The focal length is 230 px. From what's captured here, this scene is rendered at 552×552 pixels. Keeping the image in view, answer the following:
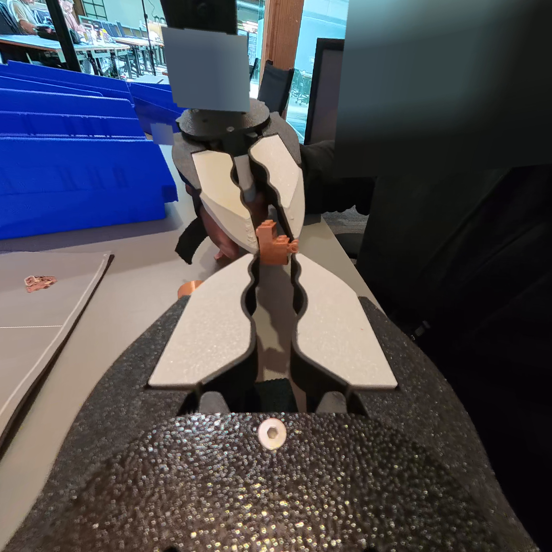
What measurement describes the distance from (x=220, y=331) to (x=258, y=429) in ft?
0.12

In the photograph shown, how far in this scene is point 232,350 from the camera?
7.1cm

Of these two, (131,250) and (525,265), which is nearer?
(525,265)

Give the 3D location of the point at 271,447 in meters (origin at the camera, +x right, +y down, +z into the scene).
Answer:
(-0.001, 0.035, 0.048)

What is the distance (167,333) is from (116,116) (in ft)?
1.53

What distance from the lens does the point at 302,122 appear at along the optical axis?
15.547 feet

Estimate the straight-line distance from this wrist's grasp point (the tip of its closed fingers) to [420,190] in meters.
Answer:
0.19

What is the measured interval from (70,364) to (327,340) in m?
0.20

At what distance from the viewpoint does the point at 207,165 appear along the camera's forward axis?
0.16 meters

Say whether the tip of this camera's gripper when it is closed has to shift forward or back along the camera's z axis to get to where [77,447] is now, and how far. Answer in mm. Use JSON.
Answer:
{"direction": "back", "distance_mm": 93}

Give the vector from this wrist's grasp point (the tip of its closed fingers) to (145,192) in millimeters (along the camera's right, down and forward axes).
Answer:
(-159, -92, 142)

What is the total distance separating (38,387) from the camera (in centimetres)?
15.7

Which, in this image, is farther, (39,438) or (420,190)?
(420,190)

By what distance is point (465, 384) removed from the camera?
0.643 ft

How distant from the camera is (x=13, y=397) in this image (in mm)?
142

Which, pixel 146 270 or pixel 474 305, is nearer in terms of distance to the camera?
pixel 474 305

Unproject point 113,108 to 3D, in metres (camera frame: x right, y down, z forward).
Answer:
(-0.259, -0.268, 0.370)

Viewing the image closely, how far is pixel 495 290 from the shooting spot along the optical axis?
6.86 inches

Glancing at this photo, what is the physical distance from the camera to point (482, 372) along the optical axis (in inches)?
7.31

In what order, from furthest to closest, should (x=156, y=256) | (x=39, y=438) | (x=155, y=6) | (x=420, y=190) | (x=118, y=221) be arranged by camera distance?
(x=155, y=6) > (x=118, y=221) > (x=156, y=256) > (x=420, y=190) > (x=39, y=438)

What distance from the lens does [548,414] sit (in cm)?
15.3

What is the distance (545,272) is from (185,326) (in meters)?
0.22

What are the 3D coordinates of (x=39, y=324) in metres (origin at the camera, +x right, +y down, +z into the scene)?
(-0.189, 0.039, 0.185)

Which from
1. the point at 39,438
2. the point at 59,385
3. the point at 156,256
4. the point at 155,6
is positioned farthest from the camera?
the point at 155,6

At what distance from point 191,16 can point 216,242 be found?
0.14 m

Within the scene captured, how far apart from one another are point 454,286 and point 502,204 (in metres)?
0.07

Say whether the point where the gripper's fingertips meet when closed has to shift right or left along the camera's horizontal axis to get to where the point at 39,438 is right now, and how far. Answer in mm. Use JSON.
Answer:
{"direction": "left", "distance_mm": 141}
